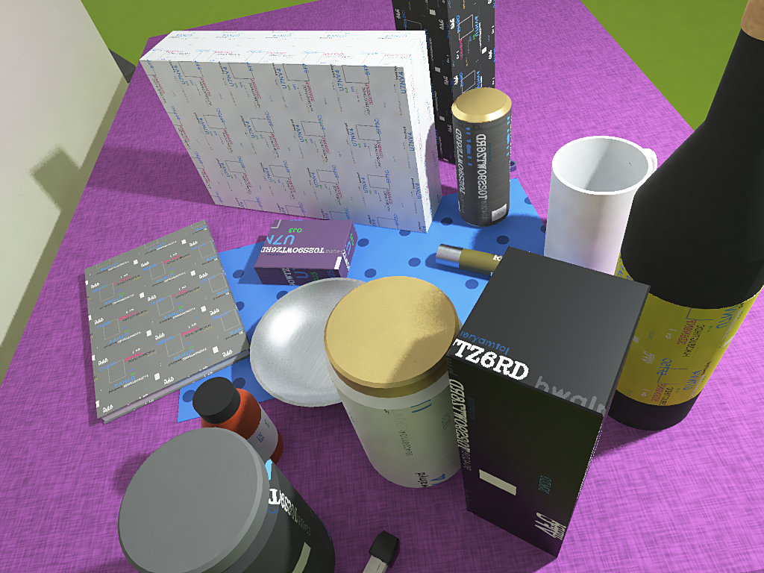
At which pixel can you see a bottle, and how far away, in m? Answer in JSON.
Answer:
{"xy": [236, 415], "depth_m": 0.376}

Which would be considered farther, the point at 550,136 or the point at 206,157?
the point at 550,136

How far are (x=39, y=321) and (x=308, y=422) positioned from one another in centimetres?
35.0

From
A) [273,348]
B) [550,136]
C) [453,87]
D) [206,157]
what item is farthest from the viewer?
[550,136]

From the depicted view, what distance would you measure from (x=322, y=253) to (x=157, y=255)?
0.676ft

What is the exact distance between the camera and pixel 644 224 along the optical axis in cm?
28.0

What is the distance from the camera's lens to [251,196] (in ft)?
2.056

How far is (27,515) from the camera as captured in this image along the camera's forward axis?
1.435 ft

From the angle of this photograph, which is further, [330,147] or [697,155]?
[330,147]

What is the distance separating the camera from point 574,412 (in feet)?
0.678

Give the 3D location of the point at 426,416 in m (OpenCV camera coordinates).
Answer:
(0.026, 0.077, 0.313)

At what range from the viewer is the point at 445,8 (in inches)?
19.65

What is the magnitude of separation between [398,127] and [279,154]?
146 mm

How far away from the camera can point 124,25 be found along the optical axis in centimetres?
312.1

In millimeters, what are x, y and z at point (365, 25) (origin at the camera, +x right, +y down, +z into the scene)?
(-29, -454, 925)

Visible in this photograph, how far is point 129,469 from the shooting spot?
449mm

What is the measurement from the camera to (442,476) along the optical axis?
0.386 meters

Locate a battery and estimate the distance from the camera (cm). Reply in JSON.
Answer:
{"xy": [467, 259], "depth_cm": 51.2}

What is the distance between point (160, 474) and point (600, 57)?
29.42 inches
